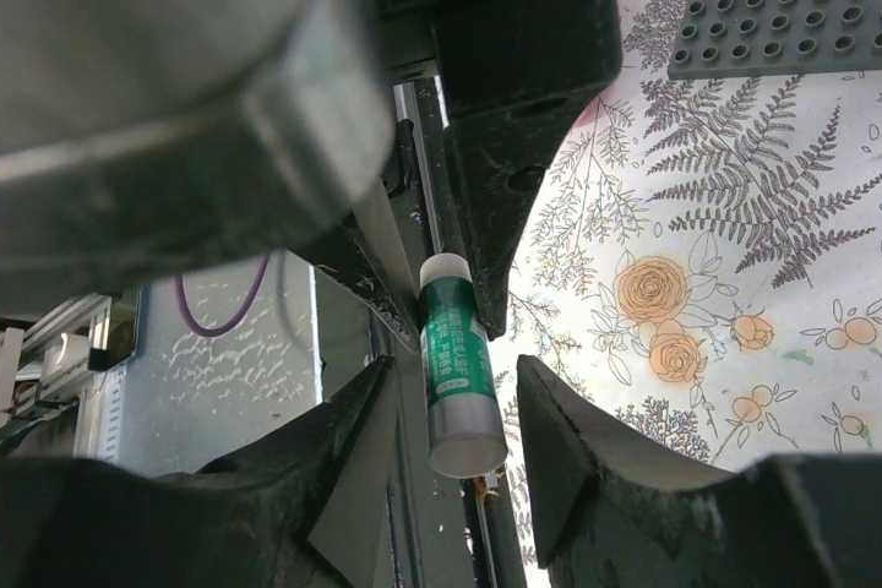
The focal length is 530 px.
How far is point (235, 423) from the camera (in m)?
0.487
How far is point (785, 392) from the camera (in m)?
0.251
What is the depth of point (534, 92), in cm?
6.4
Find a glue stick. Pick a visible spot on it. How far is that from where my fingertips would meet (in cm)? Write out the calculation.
Where the fingertips would meet: pixel (455, 365), depth ≈ 14.9 cm
Glue stick: pixel (466, 423), depth ≈ 12.7 cm
Ahead = object depth − fingertip depth = 12.7 − 14.9 = -2.2 cm
Right of the fingertips ≈ 0.3 cm
Down from the fingertips ≈ 1.1 cm
Straight-line distance = √(ahead² + right² + down²) = √((-2.2)² + 0.3² + 1.1²) = 2.5 cm
